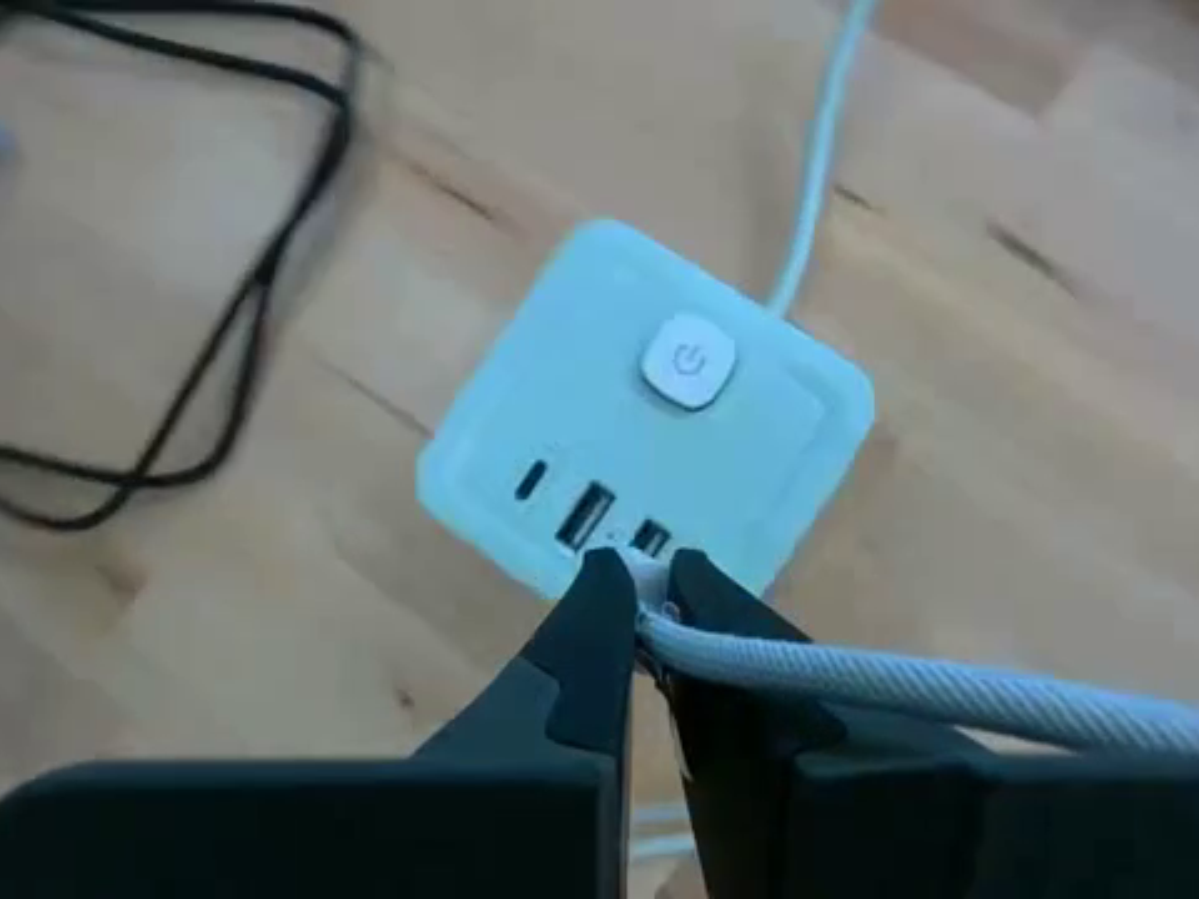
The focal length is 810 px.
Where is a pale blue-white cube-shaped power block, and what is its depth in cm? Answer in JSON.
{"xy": [635, 450], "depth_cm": 14.8}
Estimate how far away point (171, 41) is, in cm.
26.8
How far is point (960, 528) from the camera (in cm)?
21.7
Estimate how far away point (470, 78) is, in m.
0.25
